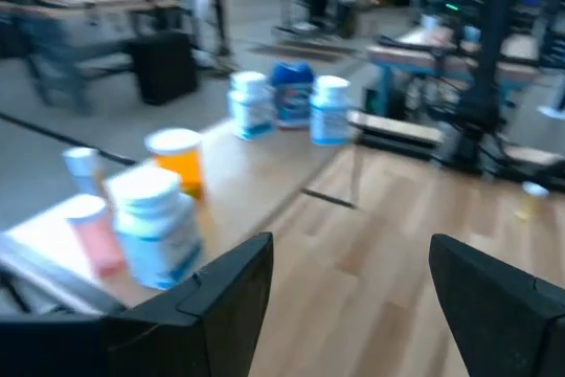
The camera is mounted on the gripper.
Which way should you move, and how far in each direction, so you point directly at the blue bottle at (291, 80) (centimeters)? Reply in plain English.
6.2 cm to the left and 4.0 cm up to line up with the blue bottle at (291, 80).
Could you work out how far sideways the hand has to go to line up with the white cap at (82, 157) (centimeters)? Reply in plain English.
Maybe 21.8 cm to the left.
Compute the depth of the white cap at (82, 157) in camera coordinates. Give it in centimeters. Reply in plain English.
28.4 cm.
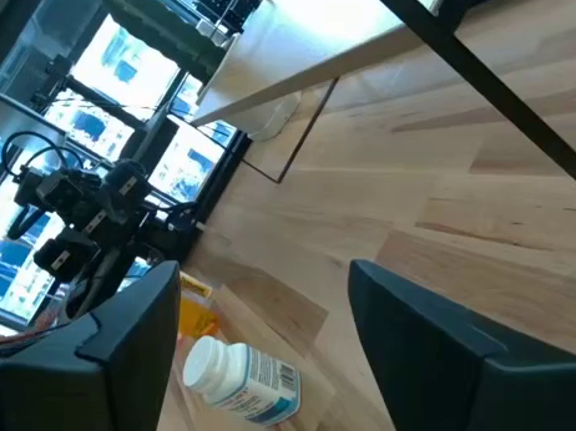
Which way should you move, and how far in each direction, so you point directly at the white bottle at (244, 381) (centimeters)? Reply in plain English.
0.1 cm to the left and 16.7 cm down to line up with the white bottle at (244, 381).
Compute the depth of the white bottle at (244, 381) in camera coordinates. Give it in centimeters. Reply in plain English.
29.5 cm.
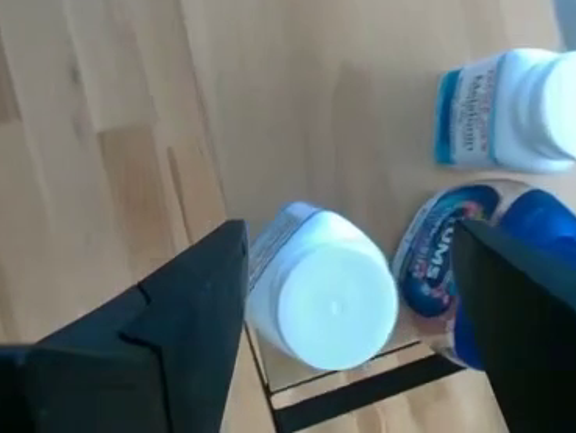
Which way should you move, and how far in each direction, so you point directly at the white bottle at (534, 107) (centimeters)? Reply in plain English.
6.9 cm to the right and 0.9 cm up to line up with the white bottle at (534, 107).
Compute the depth of the white bottle at (534, 107) in camera coordinates. Give it in centimeters. Reply in plain English.
17.8 cm.
